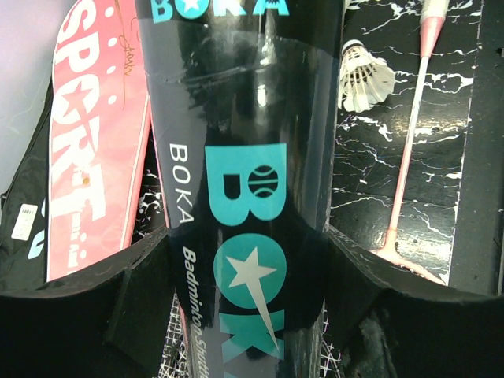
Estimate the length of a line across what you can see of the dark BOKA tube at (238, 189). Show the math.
Real size ≈ 5.7 cm
Edges: (164, 189), (330, 189)
Apparent size = 330 − 164 = 166 px
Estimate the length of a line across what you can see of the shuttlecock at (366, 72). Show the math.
Real size ≈ 6.3 cm
Edges: (365, 110), (368, 52)
Apparent size = √((368 − 365)² + (110 − 52)²) = 58 px
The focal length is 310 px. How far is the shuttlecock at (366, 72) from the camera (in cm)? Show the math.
Distance from the camera = focal length × real size ÷ apparent size = 310 × 6.3 ÷ 58 = 33.7 cm
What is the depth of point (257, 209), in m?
0.093
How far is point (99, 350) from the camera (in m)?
0.068
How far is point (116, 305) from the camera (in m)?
0.075
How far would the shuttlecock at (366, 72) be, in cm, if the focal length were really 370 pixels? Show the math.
Distance from the camera = focal length × real size ÷ apparent size = 370 × 6.3 ÷ 58 = 40.2 cm
